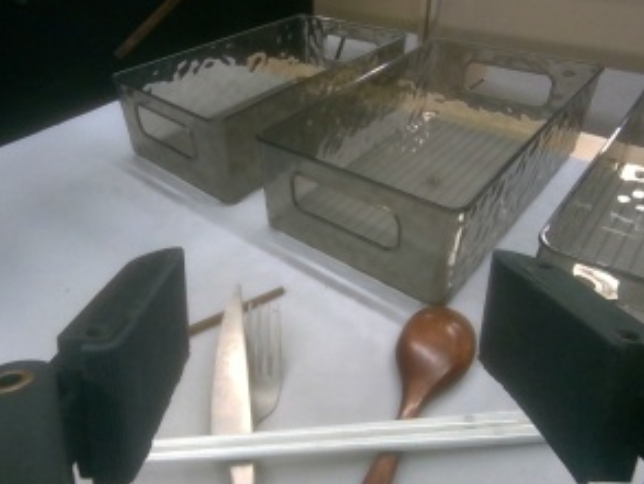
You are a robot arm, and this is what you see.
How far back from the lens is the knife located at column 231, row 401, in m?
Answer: 0.237 m
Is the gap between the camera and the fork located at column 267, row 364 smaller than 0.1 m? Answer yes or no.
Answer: no
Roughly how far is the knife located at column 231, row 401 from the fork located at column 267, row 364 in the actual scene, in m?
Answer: 0.037 m
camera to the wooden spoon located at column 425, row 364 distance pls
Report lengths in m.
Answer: 0.257 m
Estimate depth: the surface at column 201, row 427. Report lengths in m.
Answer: 0.243 m
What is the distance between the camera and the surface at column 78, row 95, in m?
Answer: 0.623 m
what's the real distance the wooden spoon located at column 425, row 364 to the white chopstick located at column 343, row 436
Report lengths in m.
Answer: 0.062 m
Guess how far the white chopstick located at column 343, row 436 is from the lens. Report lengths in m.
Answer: 0.224 m
